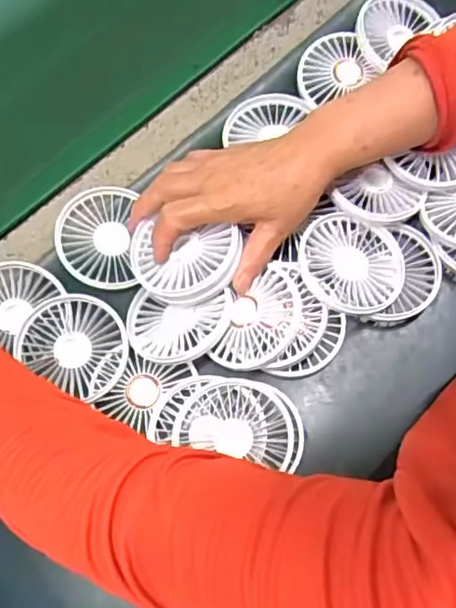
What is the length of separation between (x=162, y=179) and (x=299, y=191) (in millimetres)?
107

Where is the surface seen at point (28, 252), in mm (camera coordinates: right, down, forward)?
(-167, -41, 499)

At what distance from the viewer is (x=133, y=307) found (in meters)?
0.464

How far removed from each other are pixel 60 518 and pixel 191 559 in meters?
0.085

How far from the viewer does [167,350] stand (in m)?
0.458

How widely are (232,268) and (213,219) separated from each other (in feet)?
0.128

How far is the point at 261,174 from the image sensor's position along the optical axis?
1.407 ft

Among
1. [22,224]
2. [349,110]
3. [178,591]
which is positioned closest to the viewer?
[178,591]

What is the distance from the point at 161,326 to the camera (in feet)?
1.520

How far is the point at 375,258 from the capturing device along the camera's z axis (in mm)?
472

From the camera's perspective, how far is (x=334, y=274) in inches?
17.88

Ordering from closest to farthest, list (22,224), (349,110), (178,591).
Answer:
1. (178,591)
2. (349,110)
3. (22,224)

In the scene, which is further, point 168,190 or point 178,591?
point 168,190

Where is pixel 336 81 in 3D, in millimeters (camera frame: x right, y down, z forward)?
(97, -193, 520)

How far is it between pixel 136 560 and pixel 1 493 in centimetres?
9.8

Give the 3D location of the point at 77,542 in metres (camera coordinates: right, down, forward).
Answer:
(-0.074, 0.118, 0.274)

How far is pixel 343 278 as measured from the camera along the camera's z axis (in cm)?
45.4

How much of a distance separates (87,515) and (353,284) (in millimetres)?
274

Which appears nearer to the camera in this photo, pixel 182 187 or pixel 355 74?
pixel 182 187

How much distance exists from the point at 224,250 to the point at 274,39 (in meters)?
0.228

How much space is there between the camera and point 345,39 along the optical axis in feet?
1.772

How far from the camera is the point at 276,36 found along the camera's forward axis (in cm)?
55.4
